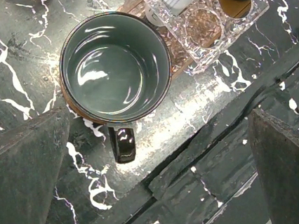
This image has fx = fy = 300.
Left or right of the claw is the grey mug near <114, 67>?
For alignment with the grey mug near <114, 67>, the direction of travel is left.

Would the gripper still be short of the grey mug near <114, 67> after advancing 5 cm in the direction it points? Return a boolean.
true

